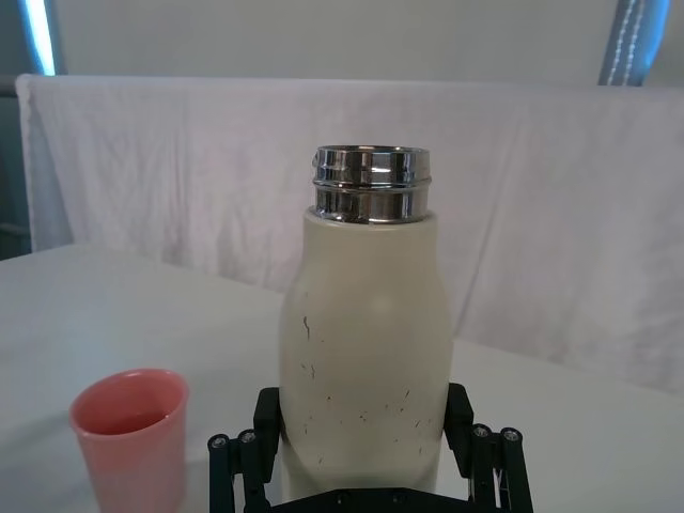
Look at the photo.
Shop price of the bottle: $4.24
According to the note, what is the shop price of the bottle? The bottle's shop price is $4.24.
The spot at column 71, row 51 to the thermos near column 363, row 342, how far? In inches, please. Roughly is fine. About 58 inches.
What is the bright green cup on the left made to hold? The cup is pink, not green.
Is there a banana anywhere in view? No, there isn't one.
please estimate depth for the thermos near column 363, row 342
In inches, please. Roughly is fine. Its depth is about 5 inches.
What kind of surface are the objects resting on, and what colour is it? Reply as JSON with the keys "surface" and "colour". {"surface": "table", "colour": "white"}
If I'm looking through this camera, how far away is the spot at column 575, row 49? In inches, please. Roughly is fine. Around 26 inches.
